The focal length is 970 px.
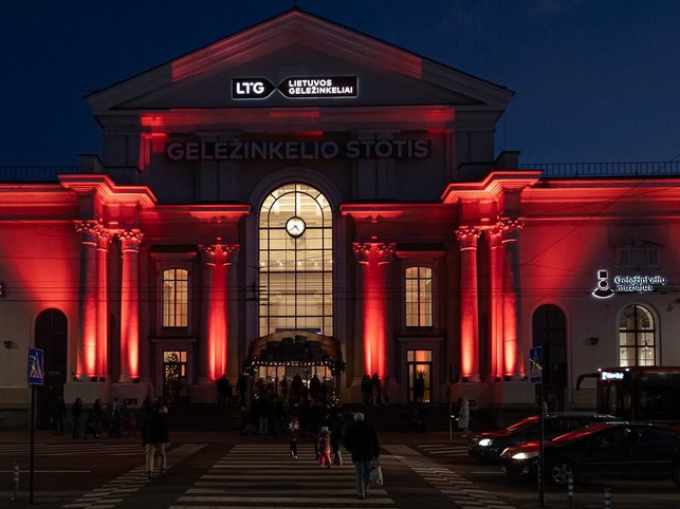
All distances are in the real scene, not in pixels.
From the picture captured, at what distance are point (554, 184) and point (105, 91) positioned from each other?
2229 cm

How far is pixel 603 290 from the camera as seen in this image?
46.8 m

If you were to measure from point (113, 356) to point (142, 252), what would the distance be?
537 centimetres

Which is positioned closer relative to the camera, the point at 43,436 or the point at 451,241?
the point at 43,436

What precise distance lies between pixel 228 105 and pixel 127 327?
12.1 metres

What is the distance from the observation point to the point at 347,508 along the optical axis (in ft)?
57.0

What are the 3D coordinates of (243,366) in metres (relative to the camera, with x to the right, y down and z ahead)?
(-4.47, 5.22, 44.61)

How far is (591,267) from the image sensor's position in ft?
155

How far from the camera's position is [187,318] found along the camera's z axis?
47939 mm

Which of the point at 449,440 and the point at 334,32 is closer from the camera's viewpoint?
the point at 449,440

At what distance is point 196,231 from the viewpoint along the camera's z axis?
48.2m

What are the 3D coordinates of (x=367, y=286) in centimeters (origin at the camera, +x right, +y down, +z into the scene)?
(134, 159, 4786)

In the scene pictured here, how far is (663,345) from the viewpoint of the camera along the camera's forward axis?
154 feet

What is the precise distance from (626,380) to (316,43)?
877 inches

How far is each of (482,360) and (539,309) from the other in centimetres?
372

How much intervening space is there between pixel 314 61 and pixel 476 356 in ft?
54.3

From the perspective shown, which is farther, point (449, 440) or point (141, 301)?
point (141, 301)

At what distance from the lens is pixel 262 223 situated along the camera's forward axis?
48.9 meters

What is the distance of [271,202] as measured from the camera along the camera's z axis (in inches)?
1933

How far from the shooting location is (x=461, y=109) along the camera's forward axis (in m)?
48.4

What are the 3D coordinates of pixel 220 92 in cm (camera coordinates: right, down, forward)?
(-596, -808, 4812)
